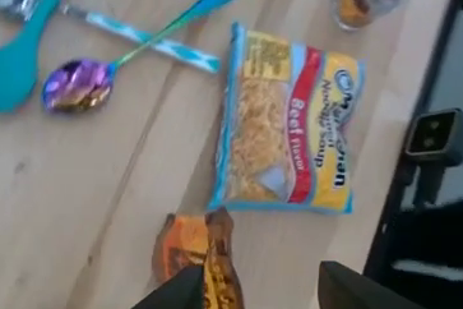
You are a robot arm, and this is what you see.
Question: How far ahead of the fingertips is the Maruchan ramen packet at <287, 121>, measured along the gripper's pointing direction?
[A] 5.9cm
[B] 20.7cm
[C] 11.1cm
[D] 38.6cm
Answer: B

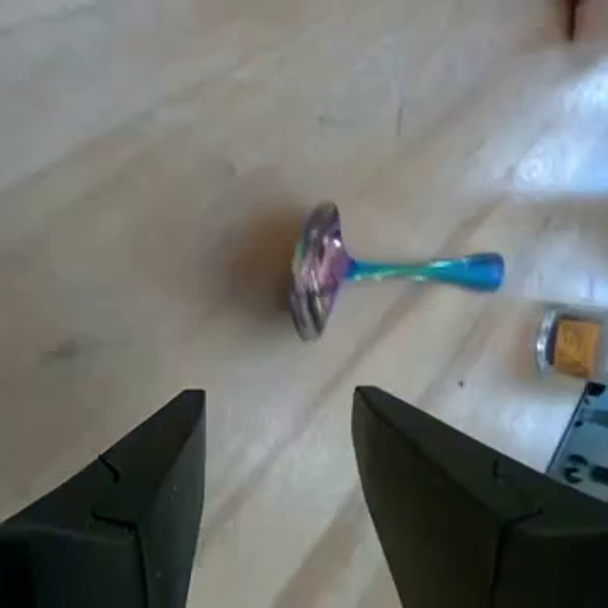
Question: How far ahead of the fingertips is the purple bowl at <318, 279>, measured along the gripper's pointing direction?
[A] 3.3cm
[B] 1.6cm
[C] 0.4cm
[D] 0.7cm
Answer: A

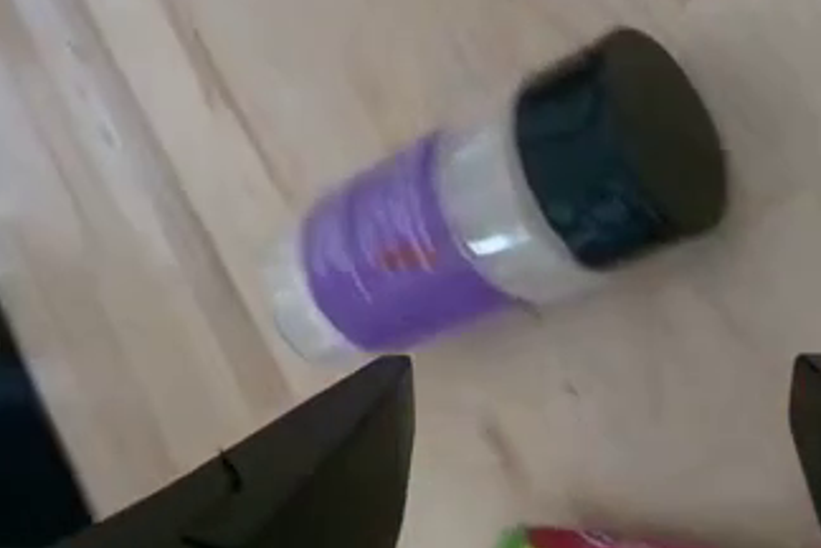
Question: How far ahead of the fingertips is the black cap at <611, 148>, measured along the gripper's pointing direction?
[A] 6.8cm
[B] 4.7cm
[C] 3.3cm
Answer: B

